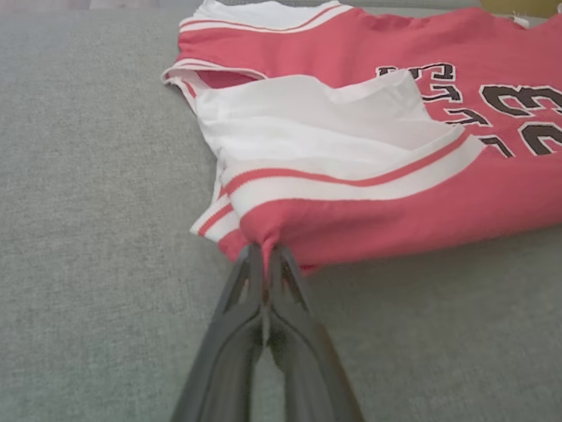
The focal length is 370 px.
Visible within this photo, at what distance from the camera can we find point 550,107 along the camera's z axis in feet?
0.895

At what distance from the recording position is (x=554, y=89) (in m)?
0.295

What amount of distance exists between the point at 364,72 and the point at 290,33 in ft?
0.232

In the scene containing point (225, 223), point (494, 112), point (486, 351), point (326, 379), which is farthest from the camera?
point (494, 112)

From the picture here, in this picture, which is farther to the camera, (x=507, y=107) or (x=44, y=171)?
(x=507, y=107)

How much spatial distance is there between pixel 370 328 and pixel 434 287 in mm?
38

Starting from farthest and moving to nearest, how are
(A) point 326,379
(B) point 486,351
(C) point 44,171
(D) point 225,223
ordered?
1. (C) point 44,171
2. (B) point 486,351
3. (D) point 225,223
4. (A) point 326,379

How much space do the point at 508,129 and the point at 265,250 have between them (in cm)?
21.7

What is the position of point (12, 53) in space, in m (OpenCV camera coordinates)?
(-0.190, -0.112, 0.251)

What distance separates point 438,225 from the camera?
139 mm

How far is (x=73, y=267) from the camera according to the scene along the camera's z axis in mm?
143

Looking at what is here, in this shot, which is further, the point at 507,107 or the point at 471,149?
the point at 507,107

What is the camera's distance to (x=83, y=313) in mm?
132

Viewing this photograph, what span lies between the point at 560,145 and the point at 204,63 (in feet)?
0.765

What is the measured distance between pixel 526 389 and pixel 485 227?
66 mm

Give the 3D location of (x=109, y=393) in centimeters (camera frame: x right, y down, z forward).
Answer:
(-5.7, 6.1, 11.7)

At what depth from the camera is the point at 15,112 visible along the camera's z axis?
0.657 feet

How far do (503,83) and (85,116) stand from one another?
0.967ft

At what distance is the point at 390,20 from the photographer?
330mm

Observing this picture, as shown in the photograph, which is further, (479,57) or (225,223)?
(479,57)

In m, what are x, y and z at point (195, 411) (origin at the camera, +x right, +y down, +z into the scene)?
(-0.014, 0.032, 0.056)

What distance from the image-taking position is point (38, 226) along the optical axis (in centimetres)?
15.3

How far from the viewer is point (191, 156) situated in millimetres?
192
